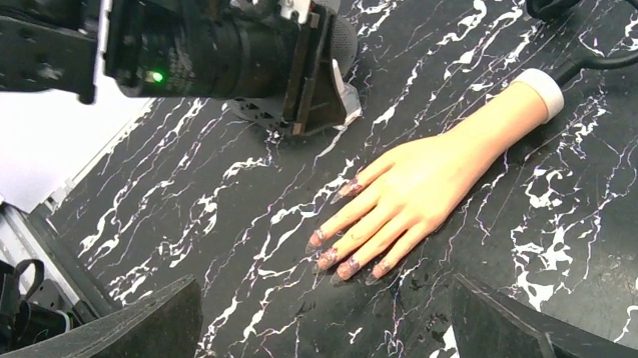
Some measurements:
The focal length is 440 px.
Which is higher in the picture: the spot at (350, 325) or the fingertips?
the fingertips
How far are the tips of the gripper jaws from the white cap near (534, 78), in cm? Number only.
32.9
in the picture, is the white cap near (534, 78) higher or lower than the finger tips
higher
